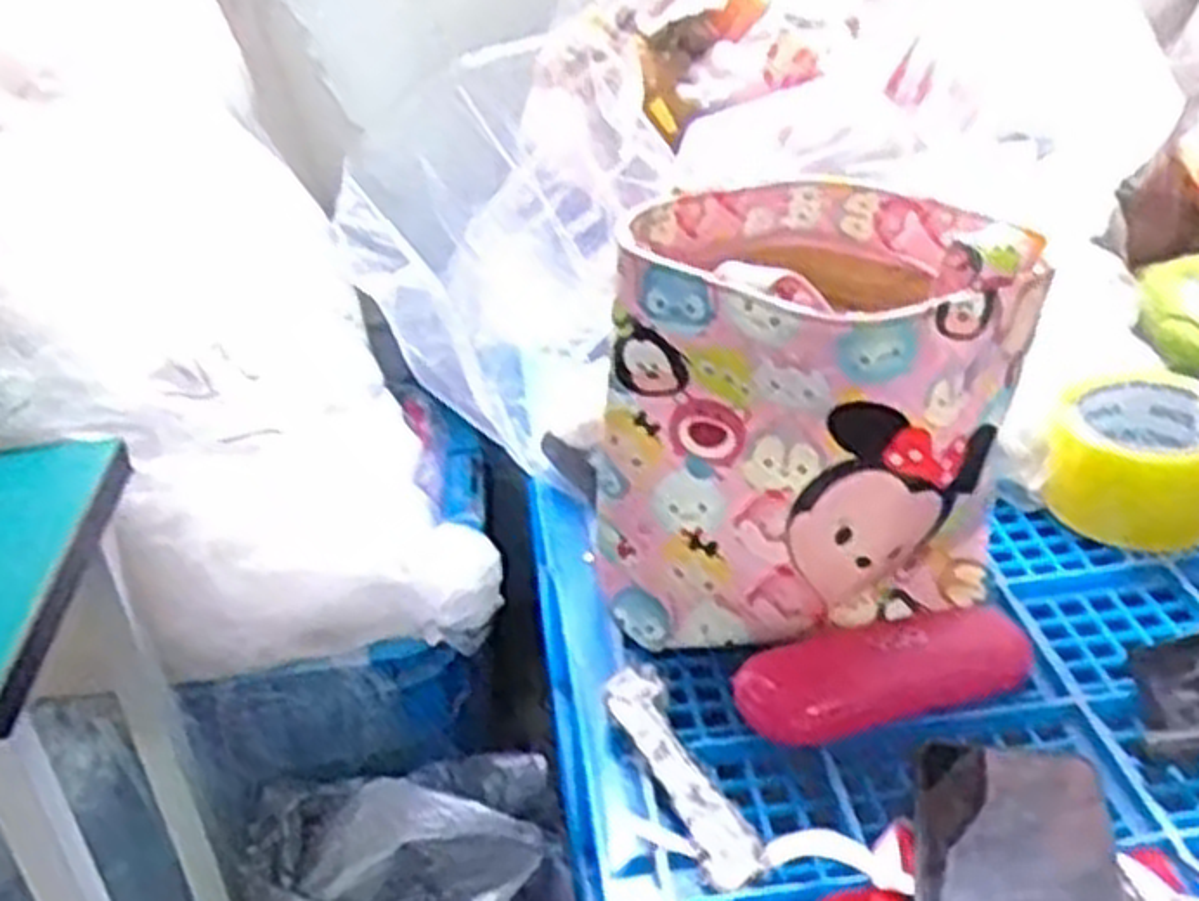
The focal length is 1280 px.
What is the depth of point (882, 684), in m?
0.590
